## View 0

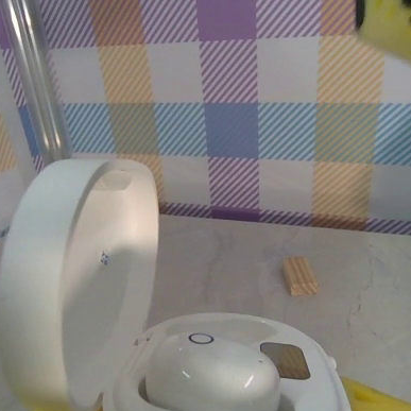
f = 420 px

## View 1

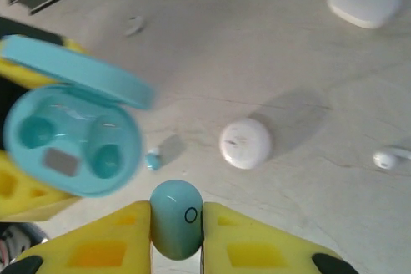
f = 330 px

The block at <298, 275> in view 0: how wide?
3 cm
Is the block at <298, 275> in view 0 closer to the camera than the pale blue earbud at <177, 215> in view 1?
no
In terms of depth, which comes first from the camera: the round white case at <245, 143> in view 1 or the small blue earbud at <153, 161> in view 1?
the round white case
